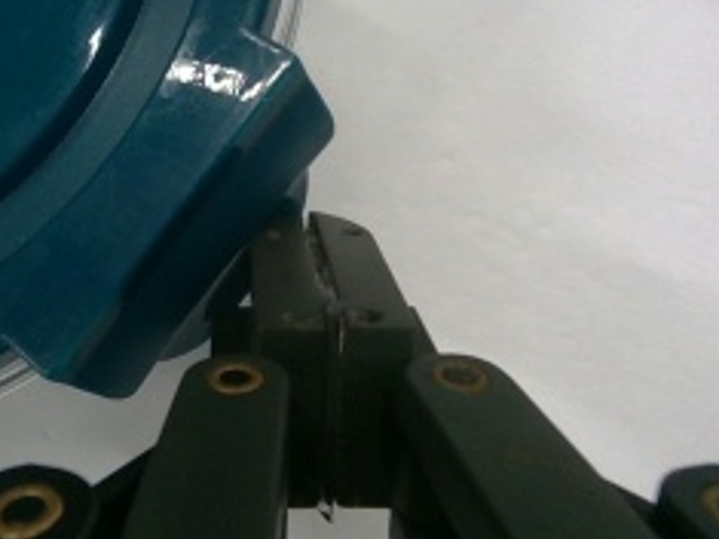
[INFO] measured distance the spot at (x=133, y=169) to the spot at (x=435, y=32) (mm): 109
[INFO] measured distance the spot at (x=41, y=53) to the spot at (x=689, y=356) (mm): 133
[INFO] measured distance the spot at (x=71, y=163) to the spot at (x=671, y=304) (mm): 123
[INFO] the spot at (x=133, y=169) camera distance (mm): 76
